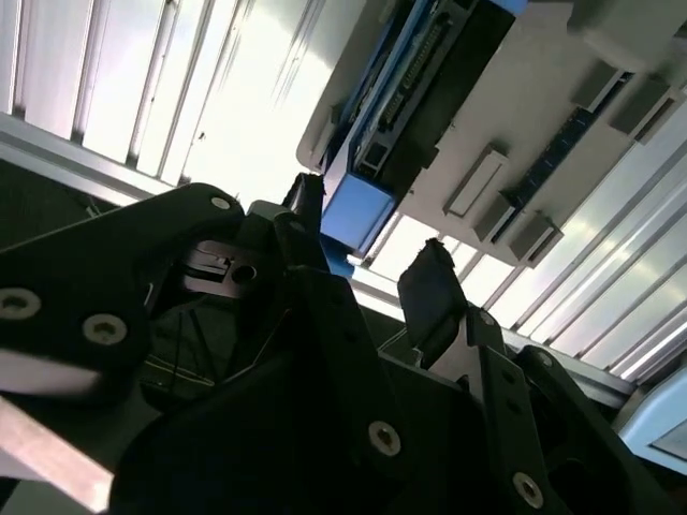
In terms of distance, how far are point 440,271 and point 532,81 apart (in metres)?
0.204

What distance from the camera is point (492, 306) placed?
384 mm

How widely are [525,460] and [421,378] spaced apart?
25 millimetres

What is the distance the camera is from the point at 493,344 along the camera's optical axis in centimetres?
11.0

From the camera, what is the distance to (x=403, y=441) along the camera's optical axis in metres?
0.064

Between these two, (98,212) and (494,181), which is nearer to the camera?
(494,181)

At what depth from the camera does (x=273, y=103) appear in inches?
11.49

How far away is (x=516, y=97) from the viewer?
0.917 feet

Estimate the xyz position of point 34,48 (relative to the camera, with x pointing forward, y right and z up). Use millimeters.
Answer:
(273, -199, 134)

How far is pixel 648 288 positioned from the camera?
372 millimetres

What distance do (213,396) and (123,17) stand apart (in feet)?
0.935

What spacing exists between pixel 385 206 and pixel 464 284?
23.6 centimetres

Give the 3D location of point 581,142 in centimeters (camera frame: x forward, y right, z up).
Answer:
(26.9, 15.3, 7.2)

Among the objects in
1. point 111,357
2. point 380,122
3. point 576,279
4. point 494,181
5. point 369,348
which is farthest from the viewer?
point 576,279

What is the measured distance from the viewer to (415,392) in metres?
0.086

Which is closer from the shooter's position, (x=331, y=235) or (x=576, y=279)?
(x=331, y=235)

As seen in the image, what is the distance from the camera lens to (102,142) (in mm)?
305

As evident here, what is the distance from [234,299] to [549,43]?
0.866 ft

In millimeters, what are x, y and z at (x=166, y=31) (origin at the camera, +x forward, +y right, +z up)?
(268, -111, 143)

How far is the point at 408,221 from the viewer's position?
1.111ft

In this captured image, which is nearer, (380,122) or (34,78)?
(380,122)

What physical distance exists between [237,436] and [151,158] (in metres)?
0.295

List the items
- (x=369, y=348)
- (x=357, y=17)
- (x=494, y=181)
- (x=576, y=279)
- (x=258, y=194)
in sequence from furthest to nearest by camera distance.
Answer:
(x=576, y=279)
(x=258, y=194)
(x=494, y=181)
(x=357, y=17)
(x=369, y=348)
